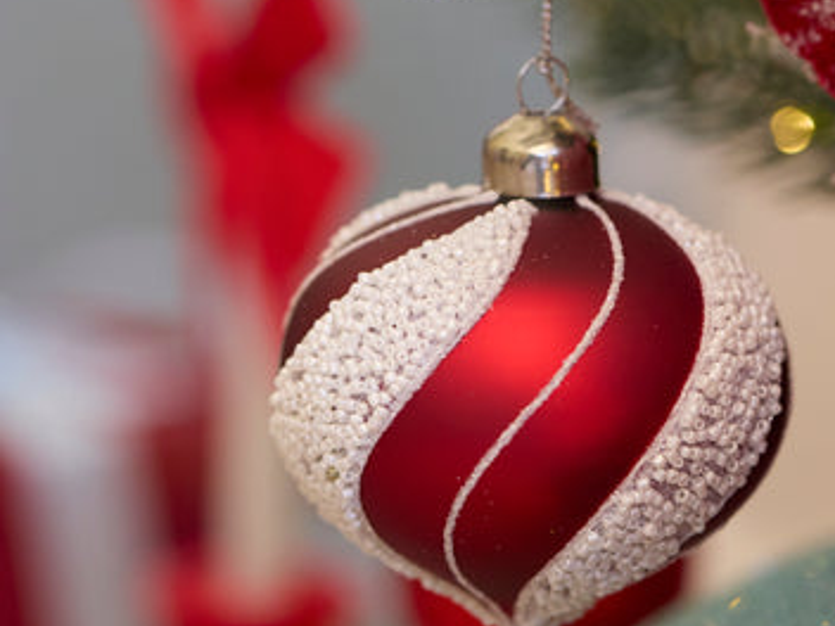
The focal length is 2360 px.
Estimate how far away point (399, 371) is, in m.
0.340
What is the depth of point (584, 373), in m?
0.340
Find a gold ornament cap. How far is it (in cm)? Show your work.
Position in the image: (542, 150)
Opposite edges: (485, 179), (591, 126)
Apparent span = sqrt((591 - 485)^2 + (179 - 126)^2) = 119 px
Actual span ≈ 1.8 cm
Depth = focal length * actual span / apparent span = 2360 * 1.8 / 119 = 35.7 cm
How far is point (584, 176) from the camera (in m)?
0.367
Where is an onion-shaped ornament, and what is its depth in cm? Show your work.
Position in the image: (530, 382)
Opposite edges: (273, 416), (781, 349)
Apparent span = sqrt((781 - 273)^2 + (416 - 349)^2) = 512 px
Actual span ≈ 7.4 cm
Depth = focal length * actual span / apparent span = 2360 * 7.4 / 512 = 34.1 cm
